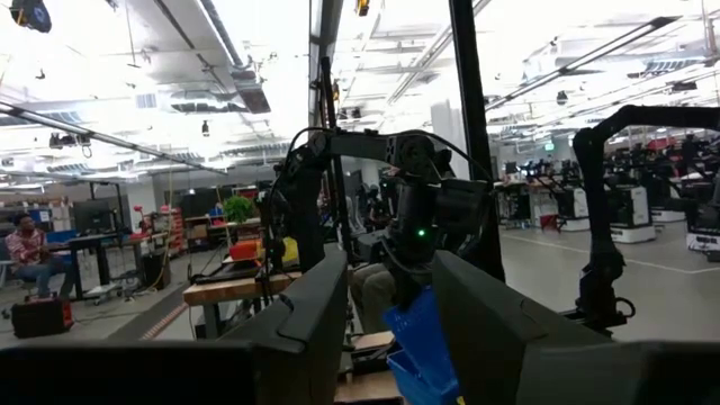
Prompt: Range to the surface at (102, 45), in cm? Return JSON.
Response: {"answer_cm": 370.3}

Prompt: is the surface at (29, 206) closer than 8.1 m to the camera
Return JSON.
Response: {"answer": true}

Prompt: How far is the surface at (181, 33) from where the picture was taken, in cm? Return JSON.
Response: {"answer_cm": 372.0}

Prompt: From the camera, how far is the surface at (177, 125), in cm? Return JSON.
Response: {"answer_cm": 505.5}

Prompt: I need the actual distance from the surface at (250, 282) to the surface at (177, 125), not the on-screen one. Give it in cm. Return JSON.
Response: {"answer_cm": 426.5}

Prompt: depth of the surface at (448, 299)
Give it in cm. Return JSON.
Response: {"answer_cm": 9.0}

